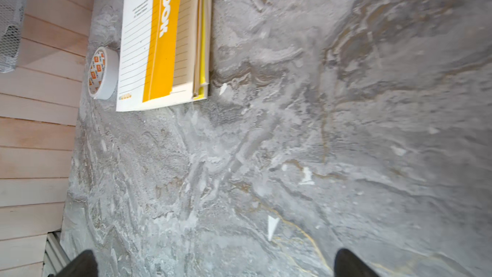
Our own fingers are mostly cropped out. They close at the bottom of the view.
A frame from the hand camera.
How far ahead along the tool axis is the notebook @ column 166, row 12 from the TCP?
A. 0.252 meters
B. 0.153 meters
A
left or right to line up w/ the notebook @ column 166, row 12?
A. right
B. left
B
